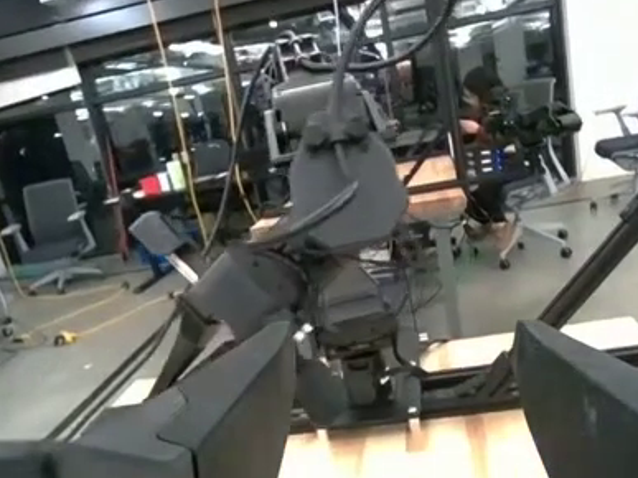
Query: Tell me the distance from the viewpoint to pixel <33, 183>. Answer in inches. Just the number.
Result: 185.0
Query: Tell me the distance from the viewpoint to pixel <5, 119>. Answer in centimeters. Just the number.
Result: 461.9
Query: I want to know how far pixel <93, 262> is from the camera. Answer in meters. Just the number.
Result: 4.913
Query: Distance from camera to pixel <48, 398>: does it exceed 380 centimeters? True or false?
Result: false
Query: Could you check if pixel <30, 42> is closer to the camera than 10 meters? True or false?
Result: true
